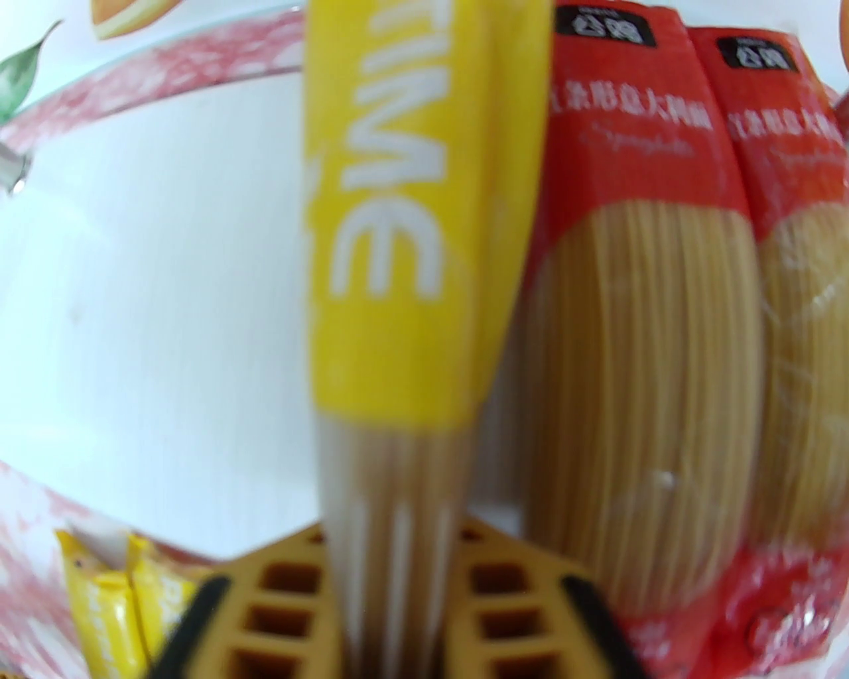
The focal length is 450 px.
For pointing straight at the yellow spaghetti pack at (104, 614), is the needed shift up or down in the camera frame?
Answer: Down.
In order to align with the yellow spaghetti pack at (104, 614), should the arm translate left or right?
Answer: Left.
How far in the gripper's pointing direction does the yellow spaghetti pack at (104, 614) lie beyond the fingertips, in meters? Roughly is fine.
Answer: 0.01 m.
